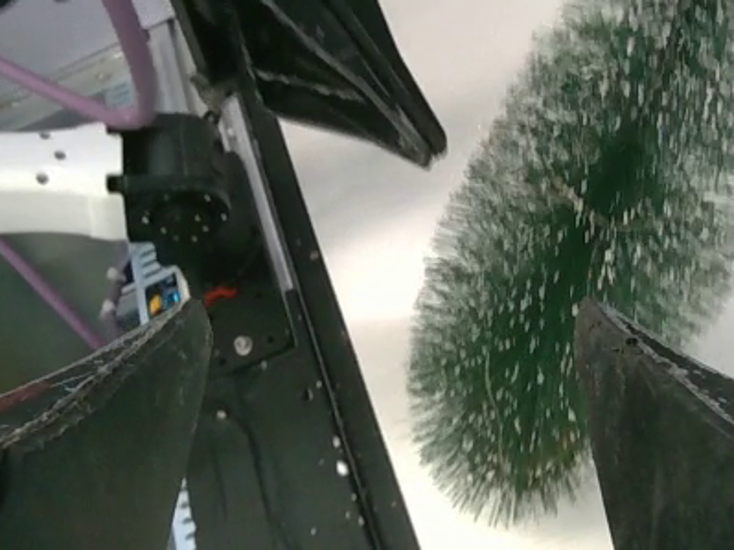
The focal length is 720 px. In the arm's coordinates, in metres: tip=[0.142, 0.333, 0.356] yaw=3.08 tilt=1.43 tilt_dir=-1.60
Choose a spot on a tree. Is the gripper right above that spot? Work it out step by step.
Tree: at (624, 177)
Spot straight below the gripper: (531, 543)
Error right in the image ≈ 0.060 m
Error up in the image ≈ 0.074 m
Image right, in the arm's axes = (cos(yaw), sin(yaw)) = (cos(3.08), sin(3.08)) = (-0.998, 0.062)
Image up, in the arm's axes = (-sin(yaw), cos(yaw)) = (-0.062, -0.998)
Move = error right × image right + error up × image up = 0.060 × (-0.998, 0.062) + 0.074 × (-0.062, -0.998) = (-0.064, -0.070) m
Target = tip + move = (0.142, 0.333) + (-0.064, -0.070) = (0.078, 0.263) m
Length of the move = √((-0.064)² + (-0.070)²) = 0.095 m
Lined up (within 0.02 m)? 0.095 ≥ 0.02, so no
